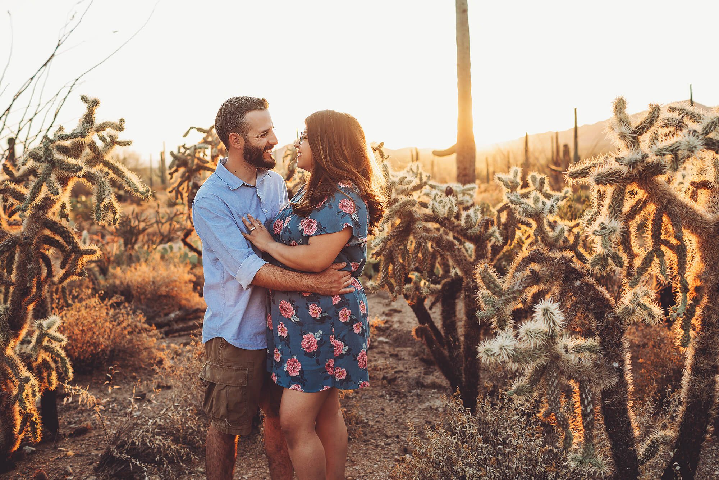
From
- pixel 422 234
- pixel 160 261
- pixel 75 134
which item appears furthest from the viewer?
pixel 160 261

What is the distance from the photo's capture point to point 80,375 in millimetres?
5145

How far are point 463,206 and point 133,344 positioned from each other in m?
3.88

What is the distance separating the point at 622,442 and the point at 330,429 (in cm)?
147

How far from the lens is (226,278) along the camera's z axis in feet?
8.14

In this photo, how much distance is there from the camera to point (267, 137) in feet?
8.59

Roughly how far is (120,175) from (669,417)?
378 centimetres

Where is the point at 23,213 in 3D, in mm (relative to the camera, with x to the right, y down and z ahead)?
(-1995, -155, 2963)

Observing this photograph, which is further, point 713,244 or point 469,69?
point 469,69

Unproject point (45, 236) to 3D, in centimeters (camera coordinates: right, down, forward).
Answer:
(-192, -2, 304)

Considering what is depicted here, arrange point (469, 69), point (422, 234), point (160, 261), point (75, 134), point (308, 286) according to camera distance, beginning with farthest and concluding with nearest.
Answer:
point (160, 261)
point (469, 69)
point (422, 234)
point (75, 134)
point (308, 286)

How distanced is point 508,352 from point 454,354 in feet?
6.62

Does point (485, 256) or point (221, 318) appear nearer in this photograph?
point (221, 318)

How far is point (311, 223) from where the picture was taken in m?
2.30

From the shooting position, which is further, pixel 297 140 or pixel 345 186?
pixel 297 140

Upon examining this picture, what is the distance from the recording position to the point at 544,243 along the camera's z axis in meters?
2.95

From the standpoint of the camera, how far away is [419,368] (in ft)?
16.5

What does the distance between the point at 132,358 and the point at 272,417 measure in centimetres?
344

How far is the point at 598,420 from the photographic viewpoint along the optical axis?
2.81m

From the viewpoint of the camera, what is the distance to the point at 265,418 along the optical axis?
2.79 m

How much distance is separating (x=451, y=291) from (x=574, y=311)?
1.72m

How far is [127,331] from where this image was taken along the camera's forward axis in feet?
18.9

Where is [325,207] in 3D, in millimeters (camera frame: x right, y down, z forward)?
(-154, -149, 2287)
